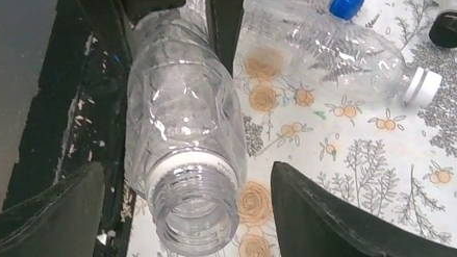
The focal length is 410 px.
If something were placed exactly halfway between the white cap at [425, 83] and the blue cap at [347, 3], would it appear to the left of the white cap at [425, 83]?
yes
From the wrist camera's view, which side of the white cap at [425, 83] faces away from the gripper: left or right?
right
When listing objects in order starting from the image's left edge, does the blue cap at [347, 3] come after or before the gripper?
after
